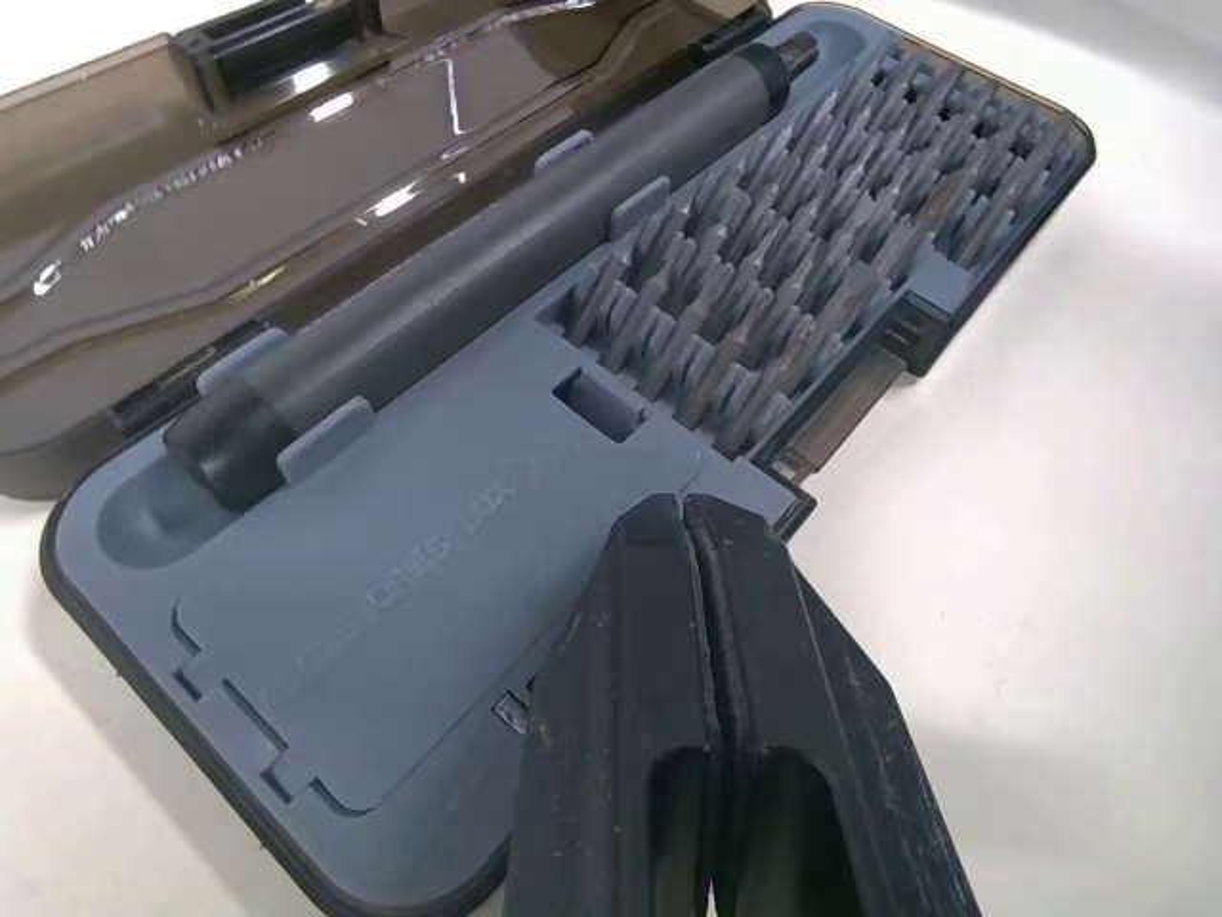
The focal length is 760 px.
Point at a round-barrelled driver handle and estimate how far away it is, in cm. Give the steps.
Position in the image: (487, 268)
Opposite edges: (472, 220), (528, 295)
Apparent span = √((528 - 472)² + (295 - 220)²) = 94 px
Real span ≈ 1.6 cm
Distance from the camera = focal length × real span / apparent span = 760 × 1.6 / 94 = 12.9 cm
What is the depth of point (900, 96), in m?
0.164
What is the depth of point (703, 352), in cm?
12.4
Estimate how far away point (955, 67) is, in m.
0.167
